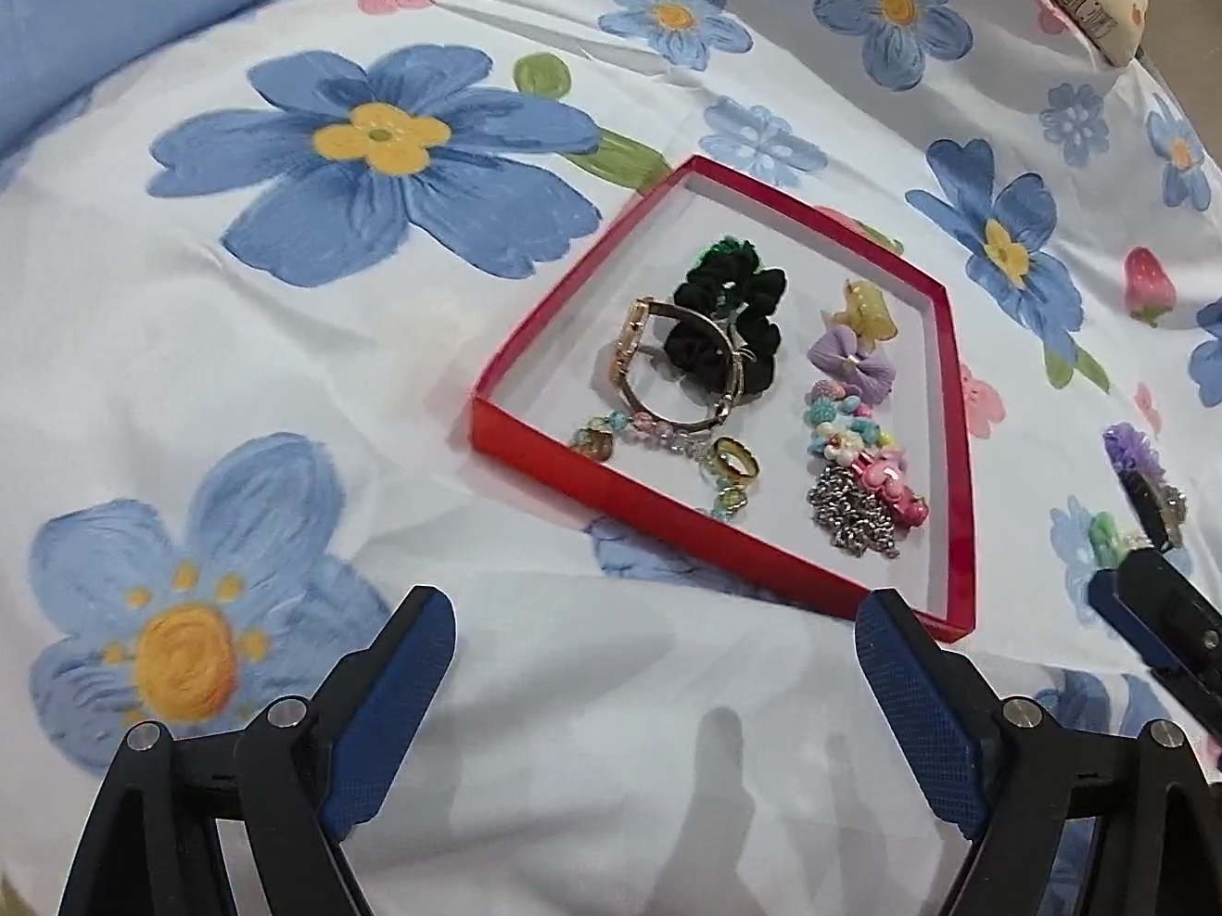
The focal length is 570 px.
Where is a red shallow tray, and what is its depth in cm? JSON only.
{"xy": [802, 578], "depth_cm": 19.1}
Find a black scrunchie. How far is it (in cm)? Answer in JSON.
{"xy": [725, 285], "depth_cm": 28.2}
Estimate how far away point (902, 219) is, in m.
0.449
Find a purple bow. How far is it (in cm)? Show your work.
Pixel: (869, 377)
Edge pixels: (819, 337), (891, 389)
Apparent size = sqrt((891 - 819)**2 + (389 - 337)**2) = 89 px
Physical size ~ 4.9 cm
Distance from the camera = focal length * physical size / apparent size = 570 * 4.9 / 89 = 31.4 cm
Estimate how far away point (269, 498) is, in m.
0.125
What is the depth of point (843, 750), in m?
0.146
